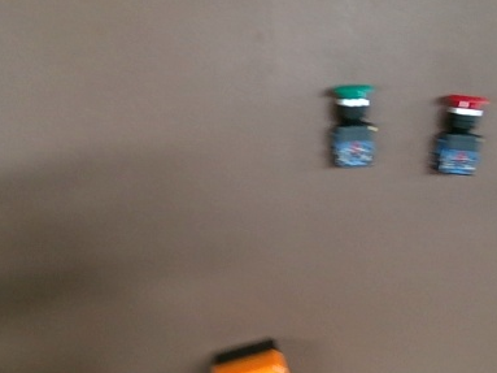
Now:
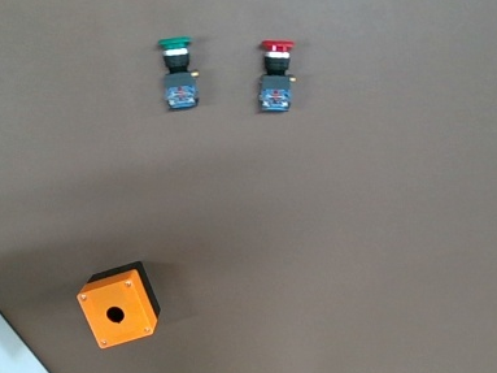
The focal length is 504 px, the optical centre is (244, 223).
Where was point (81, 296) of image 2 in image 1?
out of view
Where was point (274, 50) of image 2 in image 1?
[464, 106]
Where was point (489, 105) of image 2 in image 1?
out of view
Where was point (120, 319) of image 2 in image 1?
out of view
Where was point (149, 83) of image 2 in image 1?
[312, 134]
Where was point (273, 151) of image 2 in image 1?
[440, 217]
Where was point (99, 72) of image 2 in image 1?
[254, 118]
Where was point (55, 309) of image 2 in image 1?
out of view
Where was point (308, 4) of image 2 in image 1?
out of view
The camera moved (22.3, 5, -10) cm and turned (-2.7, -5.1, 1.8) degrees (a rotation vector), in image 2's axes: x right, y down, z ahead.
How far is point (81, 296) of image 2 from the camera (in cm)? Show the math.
Match in image 1: out of view, so can't triangulate
Depth by eye: about 60.8 cm
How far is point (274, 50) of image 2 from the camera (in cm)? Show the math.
Match in image 1: (464, 106)
Lens distortion: small
Corrected for the turn = (464, 106) rotated by (2.7, 5.1, -1.8) degrees = (519, 67)
Disparity in x = 519 - 274 = 245 px
Pixels from centre = 519 - 244 = 275 px
Depth = (focal length * move right - pixels from centre * move ahead) / disparity = (504 * 22.3 - 275 * (-10)) / 245 = (11239.2 - (-2750)) / 245 = 13989.2 / 245 = 57.1 cm
